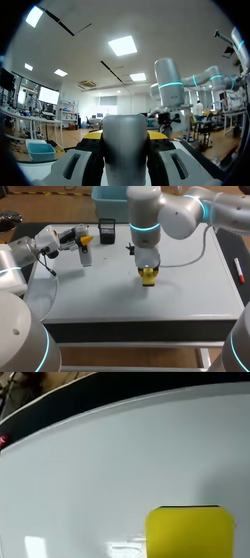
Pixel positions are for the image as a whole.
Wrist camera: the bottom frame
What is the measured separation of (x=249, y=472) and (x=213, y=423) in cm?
6.0

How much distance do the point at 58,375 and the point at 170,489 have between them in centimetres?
178.3

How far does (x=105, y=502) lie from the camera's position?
0.673 ft

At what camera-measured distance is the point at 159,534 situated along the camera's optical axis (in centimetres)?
9.1

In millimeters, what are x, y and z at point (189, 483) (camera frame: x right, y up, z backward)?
(59, -17, -170)

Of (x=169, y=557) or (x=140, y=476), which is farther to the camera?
(x=140, y=476)

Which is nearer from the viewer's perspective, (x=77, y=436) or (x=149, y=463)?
(x=149, y=463)

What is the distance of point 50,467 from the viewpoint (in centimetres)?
25.5

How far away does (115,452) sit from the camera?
0.21m

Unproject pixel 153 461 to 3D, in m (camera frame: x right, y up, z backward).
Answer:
(0.028, 0.004, -0.189)

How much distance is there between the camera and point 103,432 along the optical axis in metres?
0.22

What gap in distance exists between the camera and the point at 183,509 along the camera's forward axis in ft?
0.29

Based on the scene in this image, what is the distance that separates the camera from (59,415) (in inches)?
10.60

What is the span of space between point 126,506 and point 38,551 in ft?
0.54

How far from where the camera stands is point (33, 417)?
0.30 metres

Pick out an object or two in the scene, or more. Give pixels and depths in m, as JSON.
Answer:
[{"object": "eraser", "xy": [190, 550], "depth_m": 0.084}]

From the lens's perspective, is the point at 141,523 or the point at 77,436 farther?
the point at 77,436

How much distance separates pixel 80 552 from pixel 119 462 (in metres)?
0.12
